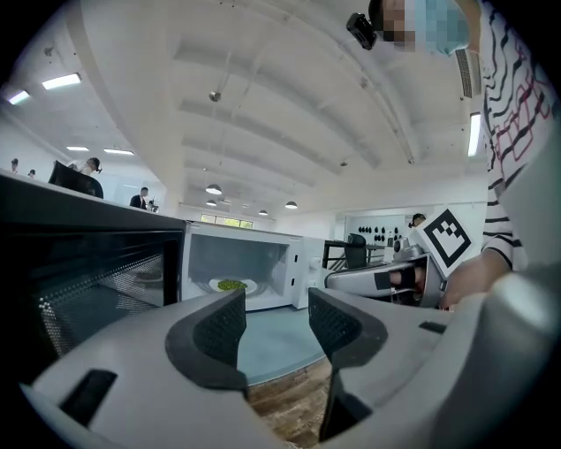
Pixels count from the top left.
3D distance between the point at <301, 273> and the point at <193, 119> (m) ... 4.1
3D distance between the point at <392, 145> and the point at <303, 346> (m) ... 4.7
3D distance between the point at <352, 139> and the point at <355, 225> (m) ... 4.0
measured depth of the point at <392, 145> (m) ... 2.7
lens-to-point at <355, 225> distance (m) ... 5.8
